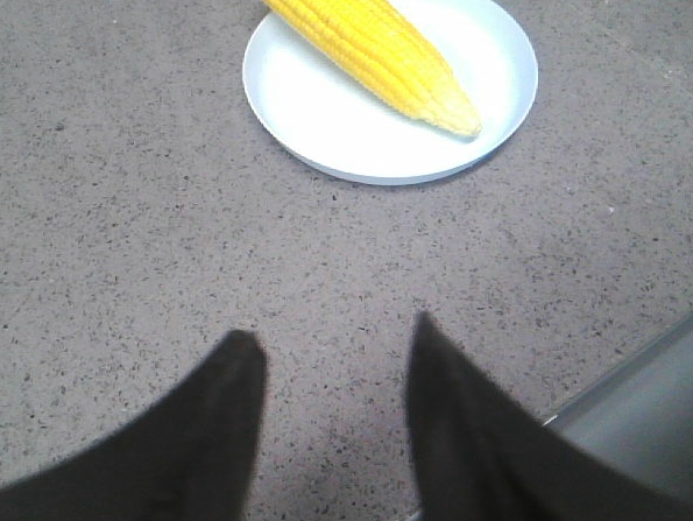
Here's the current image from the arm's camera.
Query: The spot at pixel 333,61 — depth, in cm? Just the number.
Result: 35.5
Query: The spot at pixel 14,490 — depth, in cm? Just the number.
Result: 6.6
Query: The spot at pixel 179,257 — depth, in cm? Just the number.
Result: 31.0
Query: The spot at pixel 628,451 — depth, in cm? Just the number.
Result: 25.7
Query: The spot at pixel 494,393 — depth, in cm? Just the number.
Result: 9.3
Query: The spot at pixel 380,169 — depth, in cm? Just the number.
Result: 33.3
